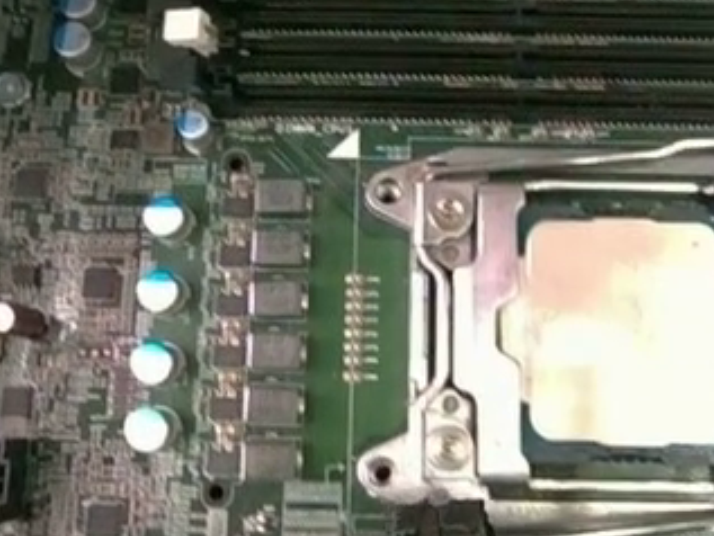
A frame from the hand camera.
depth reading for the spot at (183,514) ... 17.7 centimetres
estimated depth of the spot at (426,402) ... 17.5 centimetres
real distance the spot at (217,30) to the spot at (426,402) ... 8.5 centimetres
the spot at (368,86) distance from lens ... 18.7 centimetres
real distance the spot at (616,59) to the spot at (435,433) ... 8.7 centimetres
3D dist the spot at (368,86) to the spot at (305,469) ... 7.9 centimetres
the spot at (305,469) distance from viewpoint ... 17.7 centimetres
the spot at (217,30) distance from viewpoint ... 17.8 centimetres
